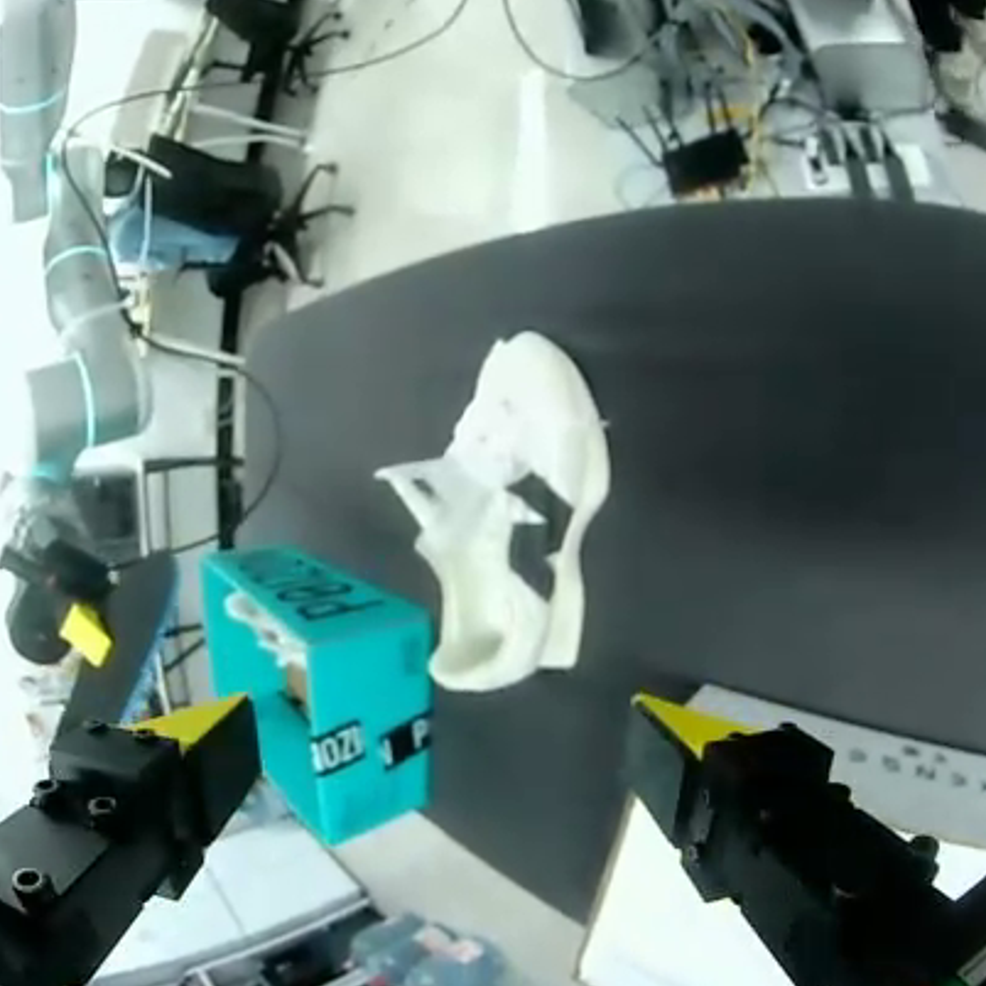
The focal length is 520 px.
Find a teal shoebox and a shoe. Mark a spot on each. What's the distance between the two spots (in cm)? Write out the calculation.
Teal shoebox: at (327, 653), depth ≈ 48.5 cm
Shoe: at (506, 506), depth ≈ 37.3 cm
Offset across the image ≈ 21.5 cm
Depth offset = 48.5 - 37.3 = 11.2 cm
Straight-line distance = sqrt(offset across the image^2 + depth offset^2) = sqrt(21.5^2 + 11.2^2) = 24.2 cm
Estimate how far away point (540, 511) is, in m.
0.451
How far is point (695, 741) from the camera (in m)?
0.086
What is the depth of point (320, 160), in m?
2.194
